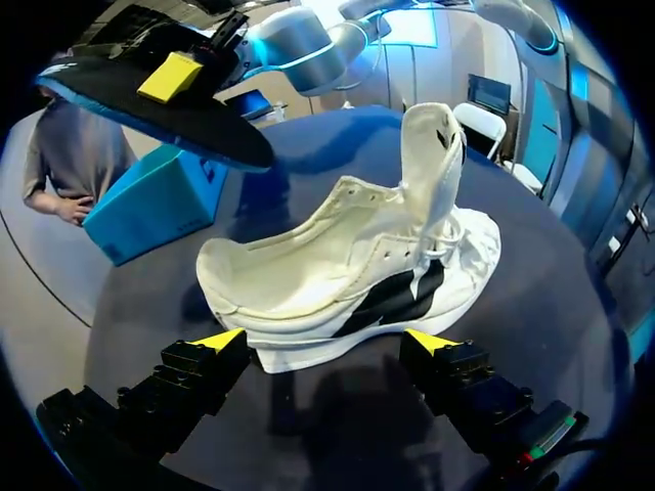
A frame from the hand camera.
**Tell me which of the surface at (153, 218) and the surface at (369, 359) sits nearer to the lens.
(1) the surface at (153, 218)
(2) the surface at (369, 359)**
(2) the surface at (369, 359)

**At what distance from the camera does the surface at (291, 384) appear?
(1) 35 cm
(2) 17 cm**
(2) 17 cm

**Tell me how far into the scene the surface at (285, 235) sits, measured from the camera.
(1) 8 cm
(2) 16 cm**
(2) 16 cm

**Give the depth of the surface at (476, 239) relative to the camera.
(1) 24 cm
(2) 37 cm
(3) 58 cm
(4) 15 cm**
(4) 15 cm

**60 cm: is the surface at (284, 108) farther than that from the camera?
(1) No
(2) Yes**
(2) Yes

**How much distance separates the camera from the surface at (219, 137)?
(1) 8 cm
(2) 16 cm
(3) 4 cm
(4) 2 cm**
(1) 8 cm

